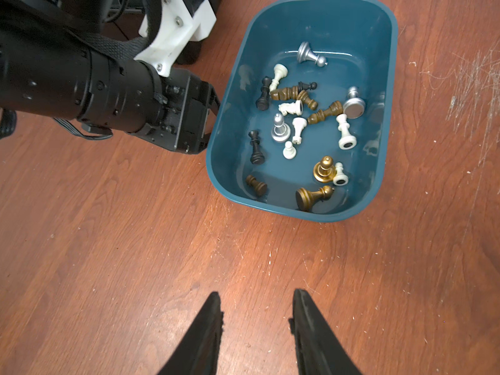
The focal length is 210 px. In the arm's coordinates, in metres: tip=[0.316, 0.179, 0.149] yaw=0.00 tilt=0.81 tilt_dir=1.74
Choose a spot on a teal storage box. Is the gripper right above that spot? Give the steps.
Teal storage box: pixel (336, 71)
Spot straight below the gripper: (285, 281)
Error right in the picture ≈ 0.077 m
Error up in the picture ≈ 0.248 m
Picture right, in the arm's axes = (cos(yaw), sin(yaw)) = (cos(0.00), sin(0.00)) = (1.000, 0.000)
Picture up, in the arm's axes = (-sin(yaw), cos(yaw)) = (0.000, 1.000)
Move = error right · picture right + error up · picture up = 0.077 · (1.000, 0.000) + 0.248 · (0.000, 1.000) = (0.077, 0.248) m
Goal = tip + move = (0.316, 0.179) + (0.077, 0.248) = (0.393, 0.427) m
Distance to move = √(0.077² + 0.248²) = 0.260 m
Lined up (within 0.02 m)? 0.260 ≥ 0.02, so no
